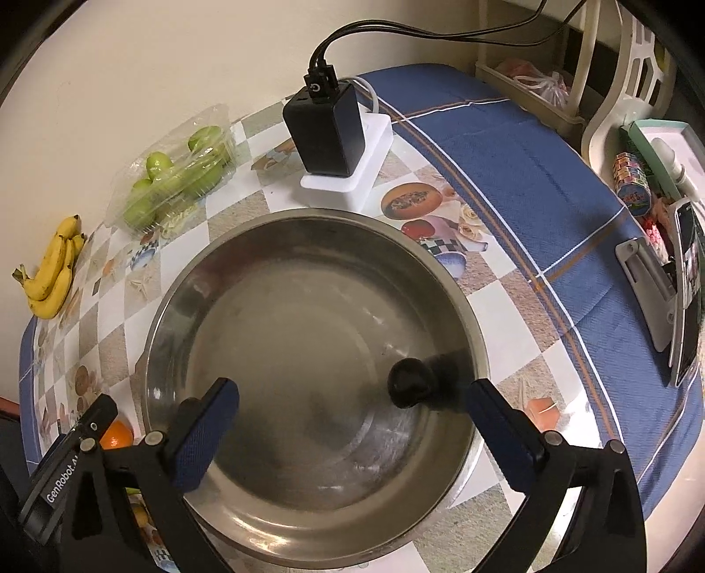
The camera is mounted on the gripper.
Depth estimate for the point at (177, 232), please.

9.6 inches

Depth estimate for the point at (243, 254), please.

7.5 inches

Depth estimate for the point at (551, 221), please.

7.1 inches

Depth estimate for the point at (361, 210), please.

8.3 inches

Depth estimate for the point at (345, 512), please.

5.2 inches

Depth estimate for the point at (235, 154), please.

10.1 inches

